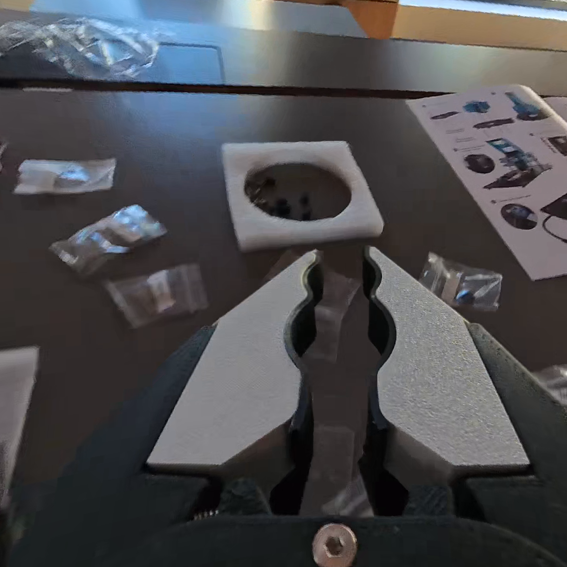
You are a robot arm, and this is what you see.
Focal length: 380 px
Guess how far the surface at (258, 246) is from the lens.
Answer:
0.29 m.
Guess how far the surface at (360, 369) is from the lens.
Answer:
0.23 m.
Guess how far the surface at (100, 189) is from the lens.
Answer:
0.33 m.
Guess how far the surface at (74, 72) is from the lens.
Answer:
0.43 m.
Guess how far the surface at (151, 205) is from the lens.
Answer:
0.32 m.
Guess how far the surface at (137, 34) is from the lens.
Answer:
0.48 m.
